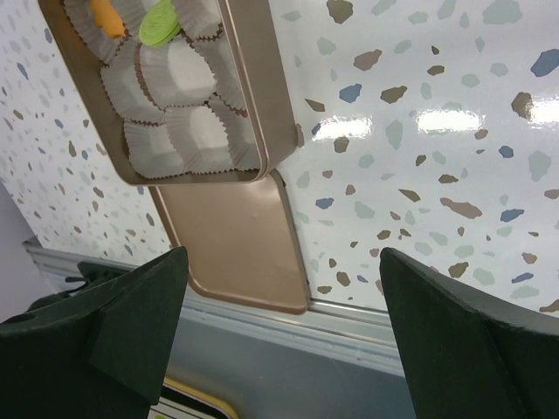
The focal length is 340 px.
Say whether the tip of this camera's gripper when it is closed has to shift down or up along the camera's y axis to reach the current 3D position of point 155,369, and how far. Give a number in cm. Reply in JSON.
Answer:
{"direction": "down", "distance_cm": 3.3}

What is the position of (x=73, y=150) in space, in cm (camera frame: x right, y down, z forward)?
(-29.5, -8.9, 47.2)

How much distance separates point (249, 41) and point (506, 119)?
7.11 inches

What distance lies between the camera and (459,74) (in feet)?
0.735

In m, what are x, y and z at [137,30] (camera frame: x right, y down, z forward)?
(-0.130, -0.161, 0.296)

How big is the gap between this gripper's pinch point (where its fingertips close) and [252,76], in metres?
0.149

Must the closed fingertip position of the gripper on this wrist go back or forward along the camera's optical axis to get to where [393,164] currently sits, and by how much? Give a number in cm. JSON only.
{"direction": "forward", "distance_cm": 12.5}

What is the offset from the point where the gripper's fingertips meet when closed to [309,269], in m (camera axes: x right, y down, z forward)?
(0.027, 0.041, 0.225)

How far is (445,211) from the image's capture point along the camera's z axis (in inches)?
10.78

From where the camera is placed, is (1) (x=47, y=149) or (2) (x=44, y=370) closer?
(2) (x=44, y=370)

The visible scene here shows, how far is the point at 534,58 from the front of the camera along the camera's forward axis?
203mm

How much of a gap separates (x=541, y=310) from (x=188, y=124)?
35.4cm

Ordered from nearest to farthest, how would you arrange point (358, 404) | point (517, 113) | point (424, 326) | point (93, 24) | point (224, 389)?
1. point (424, 326)
2. point (517, 113)
3. point (93, 24)
4. point (358, 404)
5. point (224, 389)

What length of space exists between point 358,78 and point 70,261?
2.117ft

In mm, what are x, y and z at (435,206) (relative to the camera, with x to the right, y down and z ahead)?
(120, -7, 276)

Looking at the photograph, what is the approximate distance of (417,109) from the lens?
247 millimetres

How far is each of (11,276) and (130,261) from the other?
360mm

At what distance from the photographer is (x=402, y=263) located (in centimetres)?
12.2

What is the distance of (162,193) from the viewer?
16.69 inches

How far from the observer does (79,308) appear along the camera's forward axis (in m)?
0.081

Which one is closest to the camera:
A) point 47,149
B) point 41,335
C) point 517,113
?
point 41,335

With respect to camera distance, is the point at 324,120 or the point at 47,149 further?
the point at 47,149

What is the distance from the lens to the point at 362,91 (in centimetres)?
25.7

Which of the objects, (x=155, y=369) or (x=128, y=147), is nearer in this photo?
(x=155, y=369)

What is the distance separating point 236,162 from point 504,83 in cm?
21.1

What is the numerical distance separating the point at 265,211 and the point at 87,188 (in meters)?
0.309

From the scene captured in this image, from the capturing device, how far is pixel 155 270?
113 millimetres
